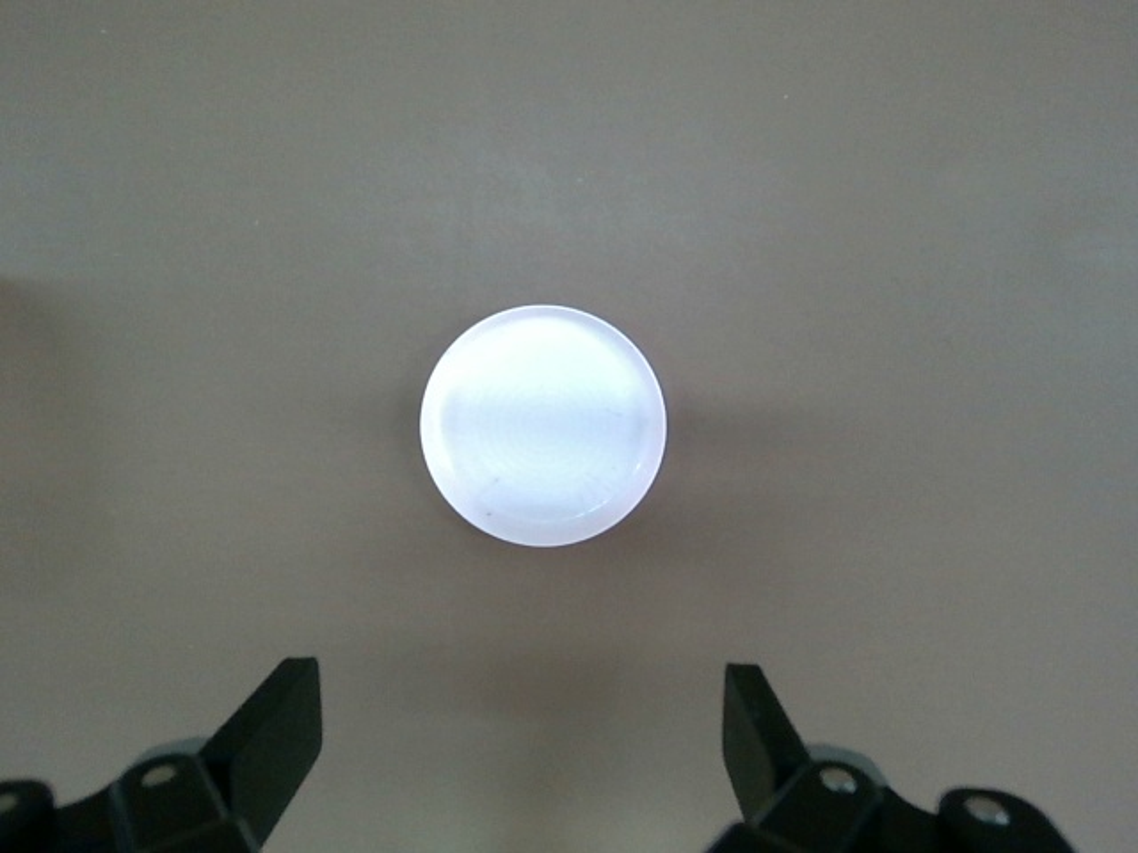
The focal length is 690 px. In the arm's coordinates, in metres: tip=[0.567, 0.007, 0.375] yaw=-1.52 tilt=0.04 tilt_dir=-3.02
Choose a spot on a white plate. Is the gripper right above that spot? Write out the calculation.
White plate: pixel (543, 427)
Where the gripper would land: (553, 430)
Offset right in the picture ≈ -0.008 m
Offset up in the picture ≈ 0.003 m
Picture right, in the arm's axes = (cos(yaw), sin(yaw)) = (cos(-1.52), sin(-1.52)) = (0.051, -0.999)
Picture up, in the arm's axes = (-sin(yaw), cos(yaw)) = (0.999, 0.051)
Move = offset right · picture right + offset up · picture up = -0.008 · (0.051, -0.999) + 0.003 · (0.999, 0.051) = (0.003, 0.008) m
Goal = tip + move = (0.567, 0.007) + (0.003, 0.008) = (0.570, 0.015) m
Length of the move = √(0.003² + 0.008²) = 0.009 m
Lined up (within 0.02 m)? 0.009 < 0.02, so yes
